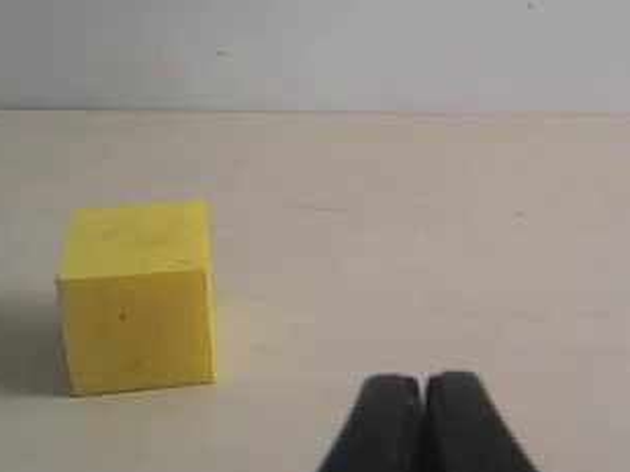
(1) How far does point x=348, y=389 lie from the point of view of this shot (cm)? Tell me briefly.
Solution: 40.5 cm.
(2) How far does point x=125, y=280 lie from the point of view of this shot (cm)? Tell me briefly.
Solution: 40.7 cm.
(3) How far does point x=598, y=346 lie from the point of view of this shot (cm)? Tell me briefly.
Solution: 43.9 cm.
